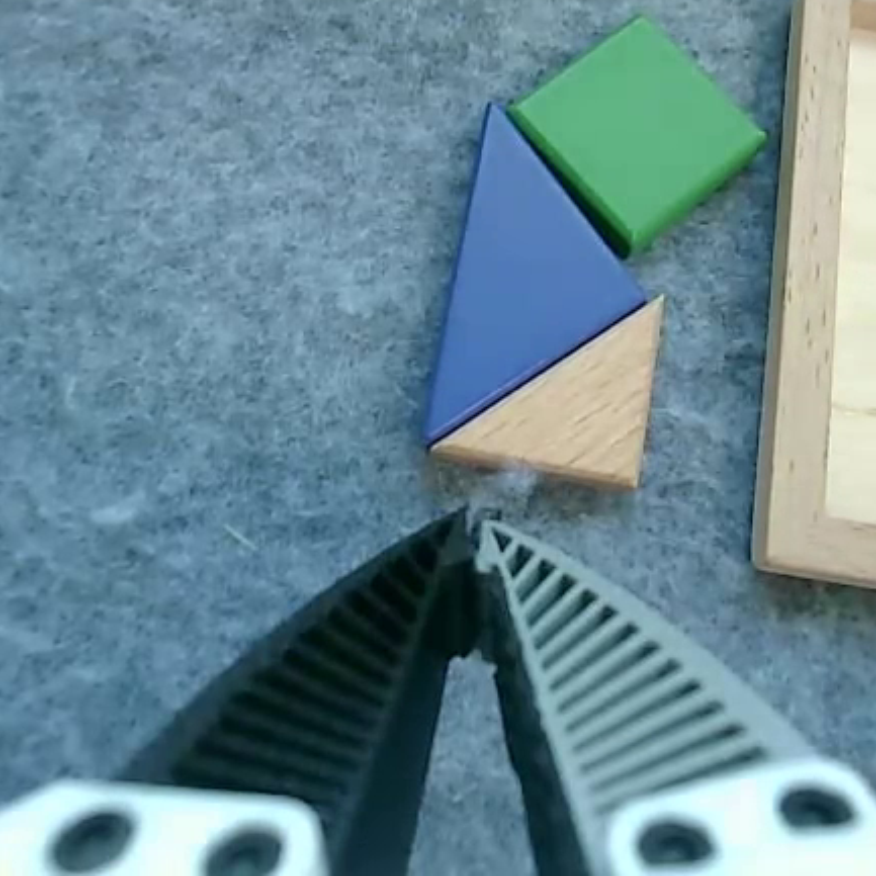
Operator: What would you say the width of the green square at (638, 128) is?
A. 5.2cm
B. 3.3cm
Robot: B
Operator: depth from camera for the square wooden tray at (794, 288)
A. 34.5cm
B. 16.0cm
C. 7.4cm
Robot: B
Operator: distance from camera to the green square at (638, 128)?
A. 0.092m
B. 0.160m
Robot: B
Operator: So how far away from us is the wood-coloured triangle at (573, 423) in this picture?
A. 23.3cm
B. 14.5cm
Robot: B
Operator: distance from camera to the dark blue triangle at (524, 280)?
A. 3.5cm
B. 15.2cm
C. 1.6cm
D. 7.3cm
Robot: B
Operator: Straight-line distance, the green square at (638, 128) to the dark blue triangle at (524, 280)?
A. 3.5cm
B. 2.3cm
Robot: A
